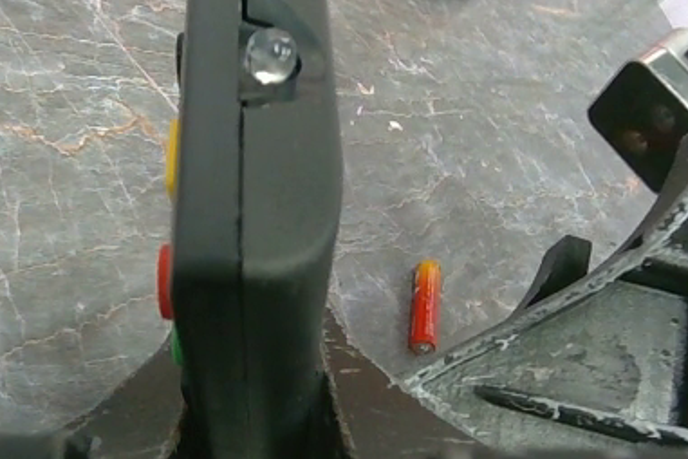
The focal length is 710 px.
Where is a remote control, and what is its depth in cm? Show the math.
Location: (250, 203)
Opposite edges: (172, 239), (334, 247)
Size in pixels = √((334 - 172)² + (247 - 239)²) = 162 px
Actual size ≈ 1.5 cm
Distance from the camera = focal length · actual size / size in pixels = 710 · 1.5 / 162 = 6.6 cm
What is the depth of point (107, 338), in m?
0.218
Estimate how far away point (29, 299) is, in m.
0.211
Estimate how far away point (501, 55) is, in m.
0.483
